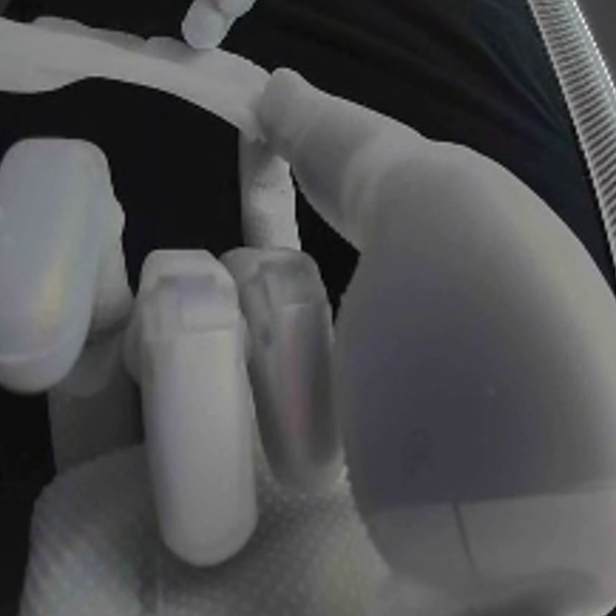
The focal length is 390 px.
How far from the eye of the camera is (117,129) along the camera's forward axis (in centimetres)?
61.5

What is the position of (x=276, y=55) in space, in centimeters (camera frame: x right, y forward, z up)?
(-7.8, 78.7, 45.8)

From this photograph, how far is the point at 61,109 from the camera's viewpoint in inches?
22.58

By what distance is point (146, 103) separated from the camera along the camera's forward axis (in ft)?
2.113

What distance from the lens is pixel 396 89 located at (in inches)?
36.26

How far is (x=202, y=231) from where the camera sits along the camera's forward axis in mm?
643

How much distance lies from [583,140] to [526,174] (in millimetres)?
561

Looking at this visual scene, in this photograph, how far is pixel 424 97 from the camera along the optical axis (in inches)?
37.80

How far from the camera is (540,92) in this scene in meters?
1.289

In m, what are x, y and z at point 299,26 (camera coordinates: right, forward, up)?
(-0.029, 0.836, 0.554)

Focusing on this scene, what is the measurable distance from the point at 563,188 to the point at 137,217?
1359 mm

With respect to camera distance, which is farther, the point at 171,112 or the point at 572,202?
the point at 572,202

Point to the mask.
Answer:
[46,52]

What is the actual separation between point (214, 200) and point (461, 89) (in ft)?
2.777

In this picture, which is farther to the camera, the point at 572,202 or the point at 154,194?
the point at 572,202

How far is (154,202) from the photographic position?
61.8 centimetres

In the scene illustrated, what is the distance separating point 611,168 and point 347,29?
1.182m

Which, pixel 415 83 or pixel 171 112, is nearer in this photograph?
pixel 171 112
